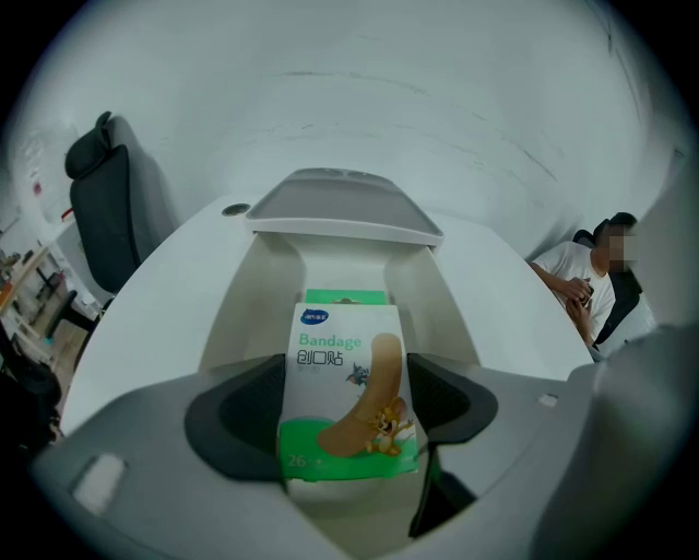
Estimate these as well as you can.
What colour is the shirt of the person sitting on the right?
White
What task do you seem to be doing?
I seem to be moving a box of bandages into or out of an open bin.
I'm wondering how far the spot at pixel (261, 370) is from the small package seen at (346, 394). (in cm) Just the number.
4.3
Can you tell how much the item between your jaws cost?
No, I can't tell its price.
